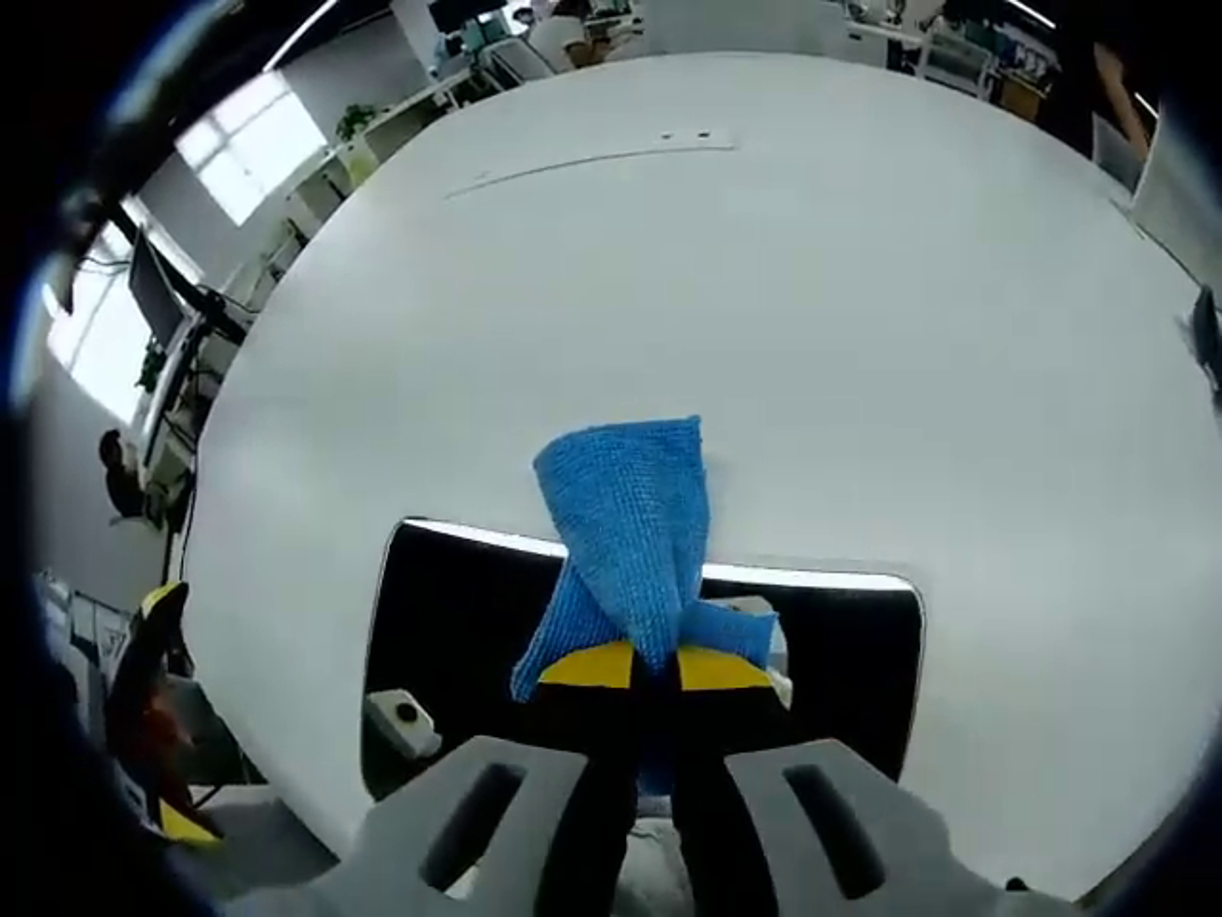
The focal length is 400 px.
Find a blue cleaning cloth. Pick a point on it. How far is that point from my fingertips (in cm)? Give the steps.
Where the fingertips would meet: pixel (665, 629), depth ≈ 12.8 cm
Blue cleaning cloth: pixel (621, 486), depth ≈ 11.2 cm
Forward = object depth - fingertip depth = 11.2 - 12.8 = -1.6 cm
Right of the fingertips ≈ -1.4 cm
Down from the fingertips ≈ -5.0 cm
Straight-line distance = √(forward² + right² + down²) = √((-1.6)² + (-1.4)² + (-5.0)²) = 5.4 cm
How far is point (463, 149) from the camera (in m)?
0.376
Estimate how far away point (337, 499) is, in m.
0.190
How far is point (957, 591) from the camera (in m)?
0.112
